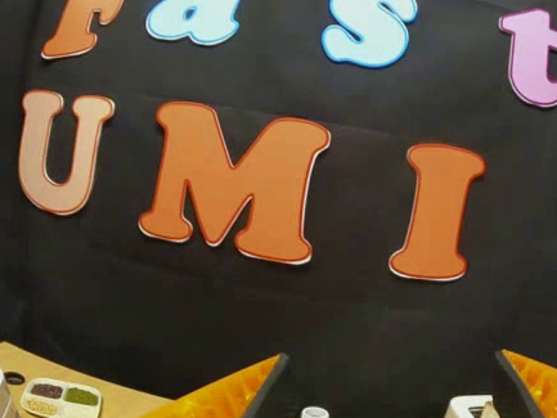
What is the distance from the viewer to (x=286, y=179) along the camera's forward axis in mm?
804

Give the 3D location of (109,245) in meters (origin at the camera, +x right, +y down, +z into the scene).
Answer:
(-0.371, 0.092, 0.847)

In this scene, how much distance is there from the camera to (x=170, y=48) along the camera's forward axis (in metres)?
0.828

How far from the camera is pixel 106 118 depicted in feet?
2.748

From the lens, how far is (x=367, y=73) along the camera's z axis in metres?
0.799

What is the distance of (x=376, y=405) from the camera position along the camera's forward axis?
783 mm

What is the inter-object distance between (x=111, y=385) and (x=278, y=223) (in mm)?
556

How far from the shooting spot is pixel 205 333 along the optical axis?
2.709ft

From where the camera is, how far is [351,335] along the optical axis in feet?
2.595

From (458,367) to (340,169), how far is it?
0.543 meters

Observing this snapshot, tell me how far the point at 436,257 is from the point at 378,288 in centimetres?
13.7

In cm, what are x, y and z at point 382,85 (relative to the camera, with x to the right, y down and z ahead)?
(20.7, -28.9, 79.5)

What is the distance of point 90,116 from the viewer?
2.748 ft

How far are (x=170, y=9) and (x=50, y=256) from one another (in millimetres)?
687

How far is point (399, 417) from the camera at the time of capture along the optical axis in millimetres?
778

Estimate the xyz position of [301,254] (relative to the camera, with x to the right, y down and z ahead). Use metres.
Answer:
(0.043, 0.099, 0.801)

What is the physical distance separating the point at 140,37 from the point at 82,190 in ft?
1.304

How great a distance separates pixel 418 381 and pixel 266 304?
1.211ft
